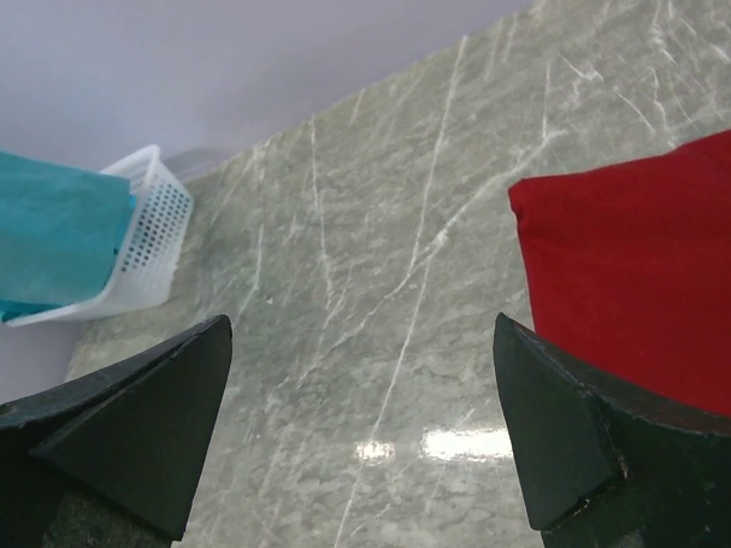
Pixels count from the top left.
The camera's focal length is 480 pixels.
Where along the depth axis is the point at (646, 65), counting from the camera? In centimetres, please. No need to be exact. That's 41 cm.
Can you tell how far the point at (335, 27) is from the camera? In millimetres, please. 564 mm, roughly.
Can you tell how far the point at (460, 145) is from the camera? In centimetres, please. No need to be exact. Close to 50 cm.
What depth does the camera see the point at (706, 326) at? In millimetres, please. Roughly 243 mm.
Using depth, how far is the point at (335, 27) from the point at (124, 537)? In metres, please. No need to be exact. ~0.59 m
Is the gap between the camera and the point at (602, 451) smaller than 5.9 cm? no
